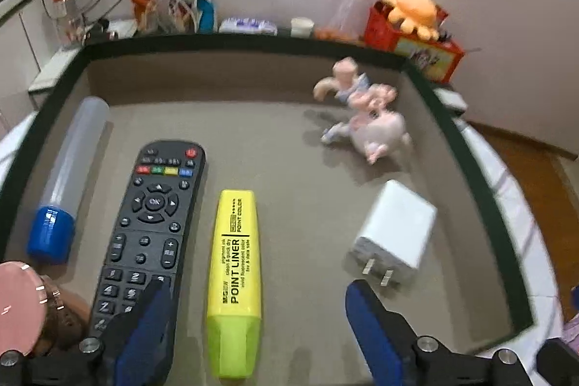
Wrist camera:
Query: Pushing a blind up over this picture from the bottom, which disappears first: the white charger seen at (390, 242) or the yellow highlighter seen at (233, 314)? Return JSON.
Result: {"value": "the yellow highlighter"}
Query: If the white charger seen at (390, 242) were nudged slightly to the left in the image, would the gap between it and the round pink-lidded jar seen at (23, 312) in the photo shrink? Return JSON.
Result: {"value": "yes"}
Query: To decrease the gap between the yellow highlighter seen at (233, 314) and the white charger seen at (390, 242) by moving only the yellow highlighter seen at (233, 314), do I sweep it right or left in the image? Return JSON.
Result: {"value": "right"}
Query: Ignoring the half of the frame that the round pink-lidded jar seen at (23, 312) is missing from, which half remains to look at, left or right? Return JSON.
Result: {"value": "left"}
Query: Would a depth camera at this viewpoint give the white charger seen at (390, 242) a greater depth reading than the round pink-lidded jar seen at (23, 312)? Return JSON.
Result: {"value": "yes"}
